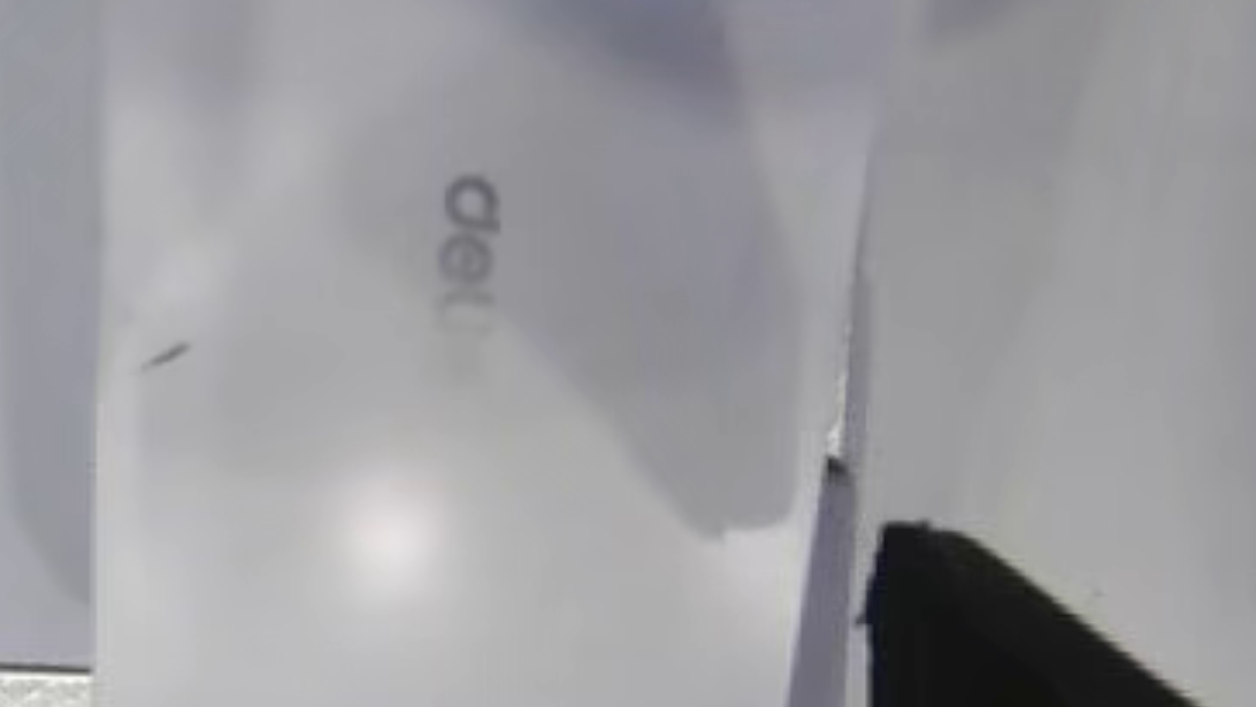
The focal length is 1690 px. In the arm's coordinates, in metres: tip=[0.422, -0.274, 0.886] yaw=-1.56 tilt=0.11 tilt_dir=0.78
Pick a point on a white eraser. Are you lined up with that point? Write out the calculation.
White eraser: pixel (498, 208)
Spot straight below the gripper: (398, 491)
Error right in the image ≈ 0.007 m
Error up in the image ≈ 0.025 m
Image right, in the arm's axes = (cos(yaw), sin(yaw)) = (cos(-1.56), sin(-1.56)) = (0.011, -1.000)
Image up, in the arm's axes = (-sin(yaw), cos(yaw)) = (1.000, 0.011)
Move = error right × image right + error up × image up = 0.007 × (0.011, -1.000) + 0.025 × (1.000, 0.011) = (0.025, -0.007) m
Goal = tip + move = (0.422, -0.274) + (0.025, -0.007) = (0.447, -0.281) m
Length of the move = √(0.025² + (-0.007)²) = 0.026 m
Lined up (within 0.02 m)? 0.026 ≥ 0.02, so no
